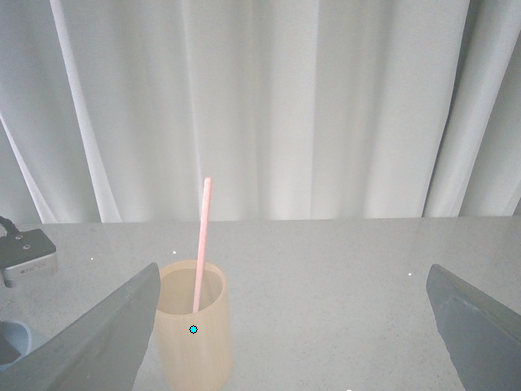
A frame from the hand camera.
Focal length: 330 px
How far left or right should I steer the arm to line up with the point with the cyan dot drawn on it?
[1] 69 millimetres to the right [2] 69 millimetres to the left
2
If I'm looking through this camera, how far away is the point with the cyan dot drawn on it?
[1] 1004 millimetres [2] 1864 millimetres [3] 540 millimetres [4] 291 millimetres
4
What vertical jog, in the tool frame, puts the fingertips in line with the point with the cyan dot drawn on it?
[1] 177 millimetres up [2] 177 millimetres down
2
